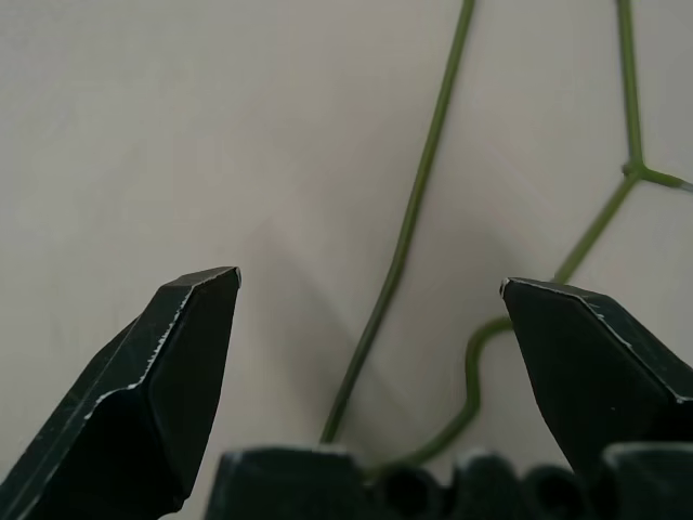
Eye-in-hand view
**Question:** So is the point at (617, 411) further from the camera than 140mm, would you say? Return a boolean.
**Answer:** False

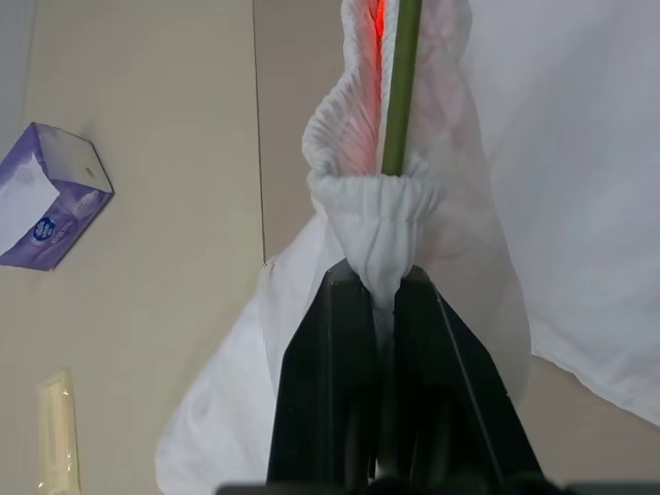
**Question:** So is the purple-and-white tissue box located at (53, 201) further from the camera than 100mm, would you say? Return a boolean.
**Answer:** True

